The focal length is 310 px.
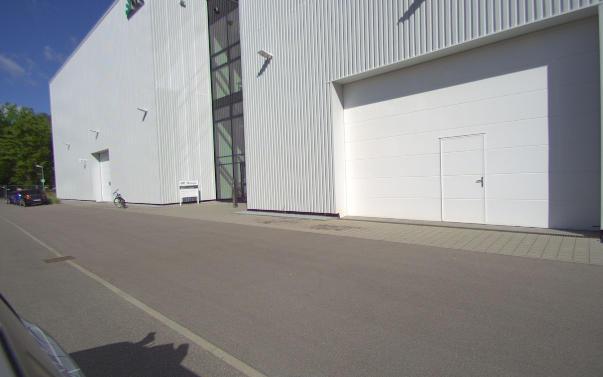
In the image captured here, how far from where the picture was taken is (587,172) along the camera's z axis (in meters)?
6.60

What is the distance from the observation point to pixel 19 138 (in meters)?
50.6

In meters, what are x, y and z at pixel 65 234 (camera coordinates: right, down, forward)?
(-7.93, 1.56, 10.74)

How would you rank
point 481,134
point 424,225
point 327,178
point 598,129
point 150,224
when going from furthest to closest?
1. point 150,224
2. point 327,178
3. point 424,225
4. point 481,134
5. point 598,129

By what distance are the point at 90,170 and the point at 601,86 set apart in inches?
1343

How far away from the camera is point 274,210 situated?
40.2 feet

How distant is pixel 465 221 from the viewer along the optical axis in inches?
325

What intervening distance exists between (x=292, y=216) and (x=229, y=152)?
13.0 m

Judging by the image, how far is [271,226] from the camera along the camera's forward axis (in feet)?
31.9

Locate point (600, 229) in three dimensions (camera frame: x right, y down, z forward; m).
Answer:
(6.30, 0.86, 6.51)

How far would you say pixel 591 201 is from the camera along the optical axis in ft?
21.5

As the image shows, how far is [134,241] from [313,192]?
5671mm

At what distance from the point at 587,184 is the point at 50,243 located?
13781 millimetres

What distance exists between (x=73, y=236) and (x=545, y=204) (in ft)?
43.7

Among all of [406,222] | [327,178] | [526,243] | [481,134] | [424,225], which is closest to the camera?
[526,243]

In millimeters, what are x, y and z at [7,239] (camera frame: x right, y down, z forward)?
(-9304, 1631, 10073)

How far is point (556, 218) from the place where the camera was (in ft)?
23.0

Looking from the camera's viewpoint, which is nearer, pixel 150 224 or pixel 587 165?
pixel 587 165

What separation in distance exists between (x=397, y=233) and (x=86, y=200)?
3221 centimetres

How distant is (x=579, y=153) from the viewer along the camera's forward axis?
6650 millimetres

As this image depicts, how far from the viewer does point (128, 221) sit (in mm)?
13488

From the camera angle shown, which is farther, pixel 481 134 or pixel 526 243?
pixel 481 134

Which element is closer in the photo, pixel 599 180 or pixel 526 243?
pixel 526 243
